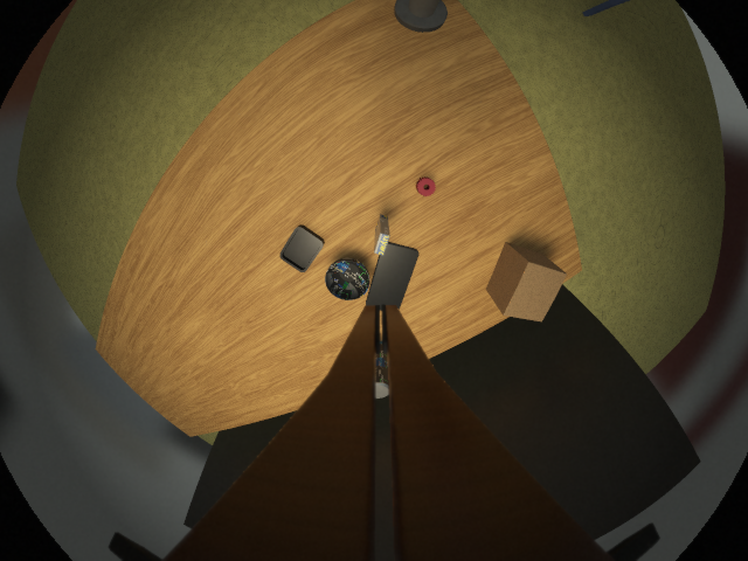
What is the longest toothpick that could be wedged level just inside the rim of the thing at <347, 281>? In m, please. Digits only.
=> 0.082
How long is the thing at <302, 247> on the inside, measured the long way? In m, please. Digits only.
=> 0.070
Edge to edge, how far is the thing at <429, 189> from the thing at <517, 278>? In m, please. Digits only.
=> 0.184
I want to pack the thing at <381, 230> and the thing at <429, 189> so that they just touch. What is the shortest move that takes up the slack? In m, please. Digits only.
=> 0.070
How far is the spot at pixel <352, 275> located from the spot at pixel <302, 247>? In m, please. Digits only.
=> 0.113
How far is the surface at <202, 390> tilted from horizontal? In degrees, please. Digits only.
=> 0
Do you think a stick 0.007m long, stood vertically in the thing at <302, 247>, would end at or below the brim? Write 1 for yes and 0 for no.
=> 1
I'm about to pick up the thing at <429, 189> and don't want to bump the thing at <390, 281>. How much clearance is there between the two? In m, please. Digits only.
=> 0.102
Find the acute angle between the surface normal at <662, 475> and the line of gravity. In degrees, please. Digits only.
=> 90
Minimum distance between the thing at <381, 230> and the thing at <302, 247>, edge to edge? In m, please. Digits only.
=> 0.098
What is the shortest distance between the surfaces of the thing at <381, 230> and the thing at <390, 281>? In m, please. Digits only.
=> 0.019
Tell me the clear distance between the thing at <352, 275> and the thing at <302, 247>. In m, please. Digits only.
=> 0.032
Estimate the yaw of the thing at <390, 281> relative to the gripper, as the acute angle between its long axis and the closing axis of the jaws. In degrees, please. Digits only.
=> 74
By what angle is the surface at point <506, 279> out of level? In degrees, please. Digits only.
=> 90
